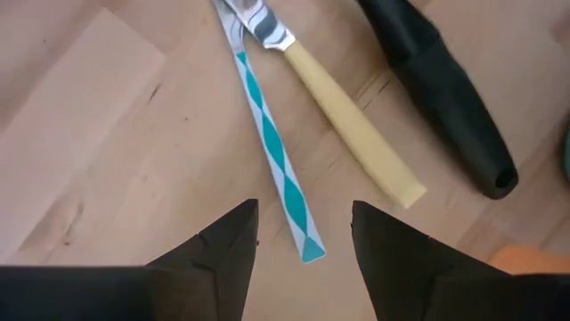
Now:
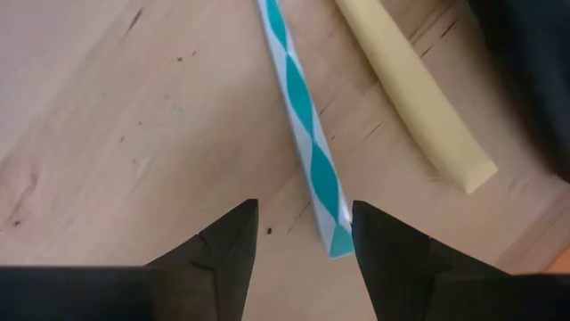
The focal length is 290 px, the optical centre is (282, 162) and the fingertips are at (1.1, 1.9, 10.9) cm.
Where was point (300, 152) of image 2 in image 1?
[276, 183]
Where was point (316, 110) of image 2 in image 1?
[286, 152]
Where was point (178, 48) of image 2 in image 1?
[184, 111]
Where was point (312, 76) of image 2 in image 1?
[282, 127]
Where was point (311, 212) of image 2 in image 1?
[287, 228]
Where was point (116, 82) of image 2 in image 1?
[140, 137]
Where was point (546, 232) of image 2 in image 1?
[479, 237]
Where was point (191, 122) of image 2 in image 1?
[195, 163]
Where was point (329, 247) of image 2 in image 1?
[301, 254]
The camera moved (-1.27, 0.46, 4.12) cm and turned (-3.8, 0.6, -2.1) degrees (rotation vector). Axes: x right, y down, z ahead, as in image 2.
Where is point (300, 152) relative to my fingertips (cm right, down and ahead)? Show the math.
Match in image 1: (276, 183)
Lens distortion: small
Corrected for the turn = (276, 183) rotated by (3.8, -0.6, 2.1) degrees = (273, 163)
Shift in x = 273 - 300 = -27 px
Pixels from centre = 273 - 282 = -9 px
Depth = (focal length × move right - pixels from centre × move ahead) / shift = (290 × (-1.27) - (-9) × 4.12) / (-27) = (-368.3 - (-37.08)) / (-27) = -331.22 / (-27) = 12.3 cm
Right of the camera = (x - centre x) × depth / focal length = (300 - 282) × 12.3 / 290 = 0.8 cm
Down from the camera = (y - centre y) × depth / focal length = (152 - 162) × 12.3 / 290 = -0.4 cm
From the fingertips = (right, down, depth) - fingertips = (0.8, -0.4, 12.3) - (1.1, 1.9, 10.9) = (-0.3, -2.3, 1.4) cm
Is that point where the fingertips would close? no
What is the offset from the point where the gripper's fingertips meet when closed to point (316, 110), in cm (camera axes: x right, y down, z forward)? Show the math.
Match in image 1: (286, 152)
Lens distortion: small
Corrected for the turn = (286, 152) rotated by (3.8, -0.6, 2.1) degrees = (284, 133)
Shift in x = 284 - 316 = -32 px
Pixels from centre = 284 - 282 = 2 px
Depth = (focal length × move right - pixels from centre × move ahead) / shift = (290 × (-1.27) - 2 × 4.12) / (-32) = (-368.3 - 8.24) / (-32) = -376.54 / (-32) = 11.8 cm
Right of the camera = (x - centre x) × depth / focal length = (316 - 282) × 11.8 / 290 = 1.4 cm
Down from the camera = (y - centre y) × depth / focal length = (110 - 162) × 11.8 / 290 = -2.1 cm
From the fingertips = (right, down, depth) - fingertips = (1.4, -2.1, 11.8) - (1.1, 1.9, 10.9) = (0.3, -4.0, 0.9) cm
Is that point where the fingertips would close? no
